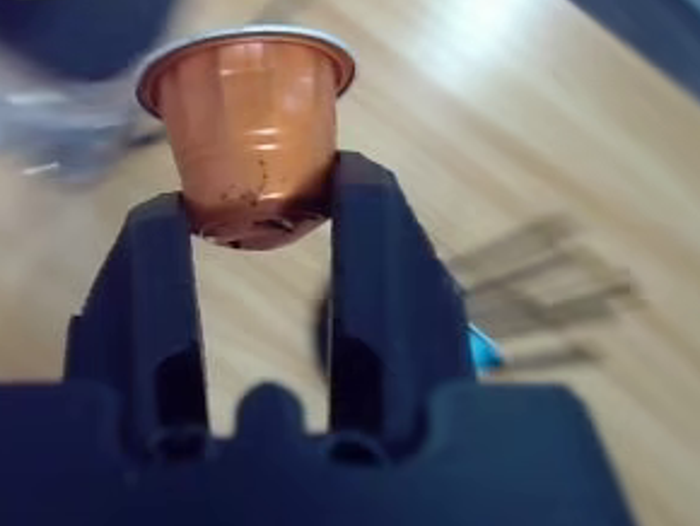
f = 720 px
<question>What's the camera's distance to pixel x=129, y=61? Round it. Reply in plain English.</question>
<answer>Measured from the camera, pixel x=129, y=61 is 12in away.</answer>
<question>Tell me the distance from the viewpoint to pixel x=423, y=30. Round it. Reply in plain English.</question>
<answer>In this image, the depth of pixel x=423, y=30 is roughly 23in.</answer>
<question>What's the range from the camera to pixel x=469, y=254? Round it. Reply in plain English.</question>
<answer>Along the camera's viewing axis, pixel x=469, y=254 is 21in out.</answer>
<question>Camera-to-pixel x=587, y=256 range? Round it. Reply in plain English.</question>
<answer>Pixel x=587, y=256 is at a depth of 23in.</answer>
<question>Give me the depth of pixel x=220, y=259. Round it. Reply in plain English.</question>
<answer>Pixel x=220, y=259 has a depth from the camera of 18in.</answer>
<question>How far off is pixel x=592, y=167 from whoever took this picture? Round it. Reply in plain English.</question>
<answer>In this image, the depth of pixel x=592, y=167 is roughly 24in.</answer>
